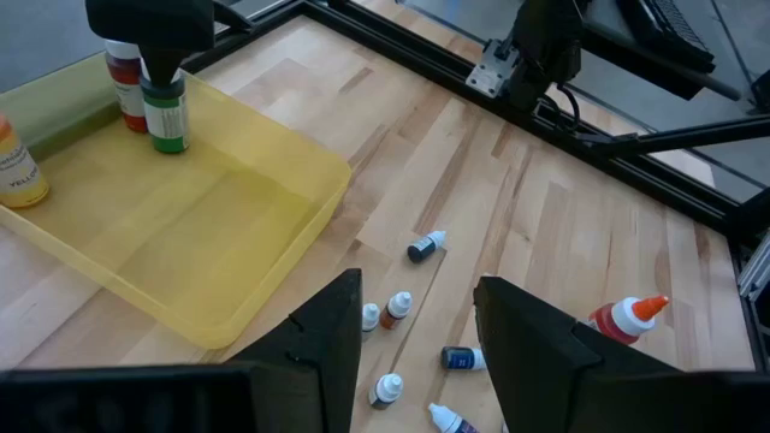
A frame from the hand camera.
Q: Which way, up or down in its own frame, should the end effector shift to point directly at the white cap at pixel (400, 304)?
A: Down.
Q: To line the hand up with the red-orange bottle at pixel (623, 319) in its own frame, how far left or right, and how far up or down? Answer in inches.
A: 6.8 inches right and 4.7 inches down.
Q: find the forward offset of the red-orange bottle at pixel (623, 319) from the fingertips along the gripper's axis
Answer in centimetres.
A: Approximately 16.0 centimetres.
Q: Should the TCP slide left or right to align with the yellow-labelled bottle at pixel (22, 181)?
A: Left.
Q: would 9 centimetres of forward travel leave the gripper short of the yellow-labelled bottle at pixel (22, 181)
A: Yes.
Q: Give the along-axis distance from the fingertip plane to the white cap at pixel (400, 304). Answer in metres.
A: Approximately 0.174 metres.
